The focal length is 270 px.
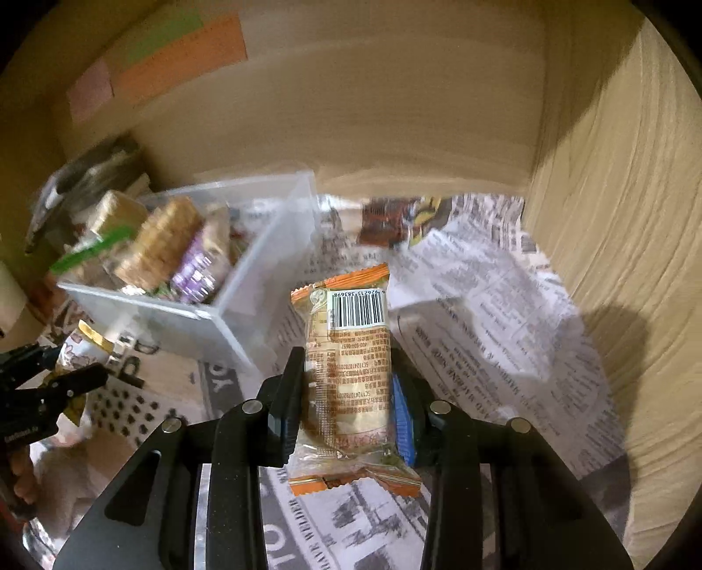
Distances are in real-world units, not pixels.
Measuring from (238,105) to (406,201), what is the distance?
0.226 meters

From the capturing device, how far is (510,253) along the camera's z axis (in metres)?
0.245

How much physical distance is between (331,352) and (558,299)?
21.4 centimetres

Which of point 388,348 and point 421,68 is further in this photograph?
point 421,68

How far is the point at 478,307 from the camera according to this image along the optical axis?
194 millimetres

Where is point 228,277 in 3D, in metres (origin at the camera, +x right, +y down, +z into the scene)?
(-0.068, -0.008, 0.150)

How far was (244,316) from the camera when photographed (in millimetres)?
139

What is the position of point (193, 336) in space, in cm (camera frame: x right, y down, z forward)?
(-9.1, 2.7, 14.4)

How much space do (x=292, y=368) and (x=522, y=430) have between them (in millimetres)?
86

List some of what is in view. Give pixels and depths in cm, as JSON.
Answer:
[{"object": "orange-edged wrapped biscuit pack", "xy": [351, 368], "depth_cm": 10.3}, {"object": "small snack pack", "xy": [394, 219], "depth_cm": 28.5}, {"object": "bin", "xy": [245, 315], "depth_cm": 14.1}]

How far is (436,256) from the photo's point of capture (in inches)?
9.75

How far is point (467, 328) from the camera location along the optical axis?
0.595 feet

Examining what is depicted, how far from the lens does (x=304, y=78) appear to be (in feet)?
0.703

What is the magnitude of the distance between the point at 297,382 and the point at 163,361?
0.159 meters

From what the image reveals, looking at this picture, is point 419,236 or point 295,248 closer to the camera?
point 295,248

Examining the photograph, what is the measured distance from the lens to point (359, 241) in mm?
274

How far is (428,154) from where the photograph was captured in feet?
0.849

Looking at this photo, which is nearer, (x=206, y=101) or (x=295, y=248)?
(x=295, y=248)
